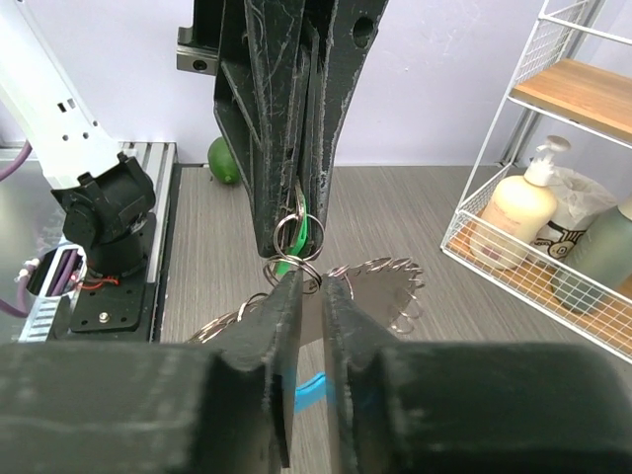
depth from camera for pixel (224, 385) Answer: About 43 millimetres from the camera.
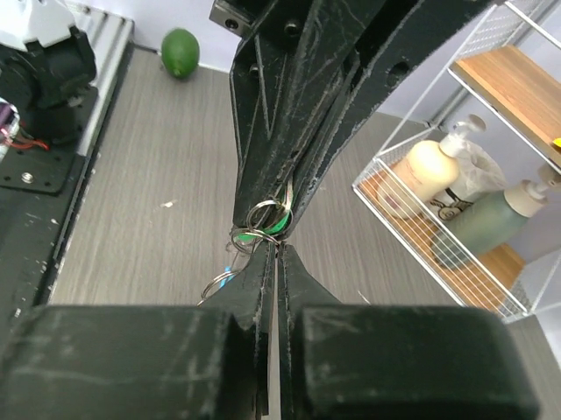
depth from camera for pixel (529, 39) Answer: About 667 millimetres from the camera.
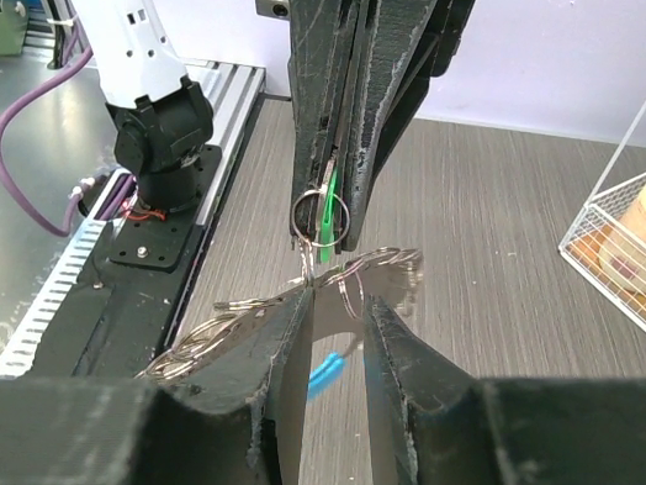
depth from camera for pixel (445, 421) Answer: About 44 millimetres from the camera.
